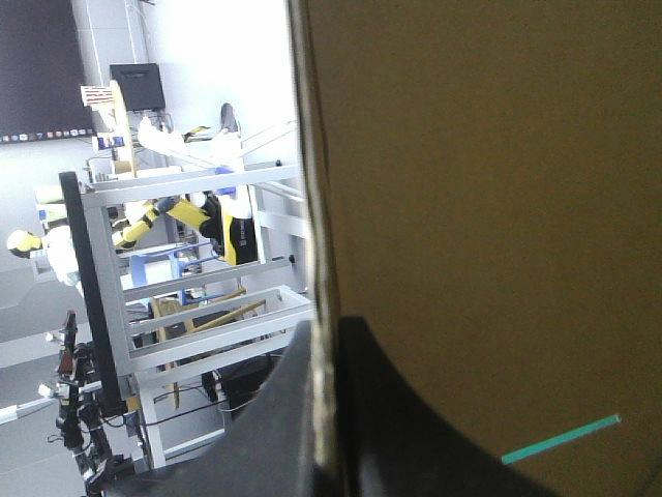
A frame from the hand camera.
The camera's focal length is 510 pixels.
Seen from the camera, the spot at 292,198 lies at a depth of 2.55 meters.
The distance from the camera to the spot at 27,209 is 4.68 meters.
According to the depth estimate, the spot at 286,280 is 3.00 meters from the camera.
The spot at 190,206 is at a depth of 3.33 meters.
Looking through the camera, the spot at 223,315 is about 3.03 meters away.
